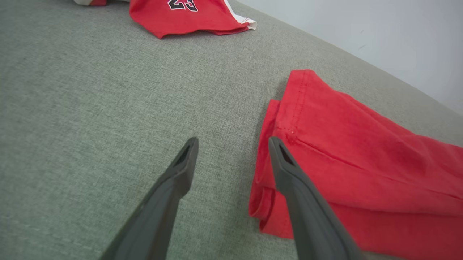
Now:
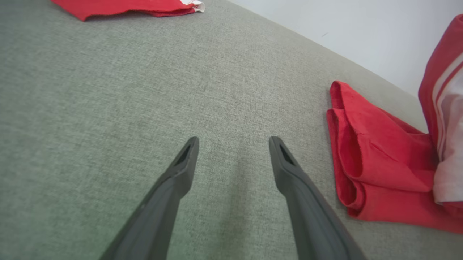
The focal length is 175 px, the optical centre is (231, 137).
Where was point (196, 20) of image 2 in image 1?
[250, 38]
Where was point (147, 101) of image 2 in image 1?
[219, 113]
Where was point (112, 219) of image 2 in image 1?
[195, 216]
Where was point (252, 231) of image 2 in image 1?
hidden
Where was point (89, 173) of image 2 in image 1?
hidden
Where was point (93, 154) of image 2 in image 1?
hidden
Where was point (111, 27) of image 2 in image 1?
[183, 45]
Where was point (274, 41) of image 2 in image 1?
[319, 57]
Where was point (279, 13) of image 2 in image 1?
[316, 26]
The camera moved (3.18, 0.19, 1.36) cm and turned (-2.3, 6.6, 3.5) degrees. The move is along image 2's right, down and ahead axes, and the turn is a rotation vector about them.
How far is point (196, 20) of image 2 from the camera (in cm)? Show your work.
Match in image 1: (250, 38)
Lens distortion: small
Without the rotation = (250, 38) rotated by (2.3, -6.6, -3.5) degrees = (224, 29)
Disparity in x = 224 - 196 = 28 px
Pixels from centre = 224 - 231 = -7 px
Depth = (focal length * move right - pixels from centre * move ahead) / disparity = (175 * 3.18 - (-7) * 1.36) / 28 = (556.5 - (-9.52)) / 28 = 566.02 / 28 = 20.2 cm
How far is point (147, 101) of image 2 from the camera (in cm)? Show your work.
Match in image 1: (219, 113)
Lens distortion: small
Without the rotation = (219, 113) rotated by (2.3, -6.6, -3.5) degrees = (197, 107)
Disparity in x = 197 - 147 = 50 px
Pixels from centre = 197 - 231 = -34 px
Depth = (focal length * move right - pixels from centre * move ahead) / disparity = (175 * 3.18 - (-34) * 1.36) / 50 = (556.5 - (-46.24)) / 50 = 602.74 / 50 = 12.1 cm
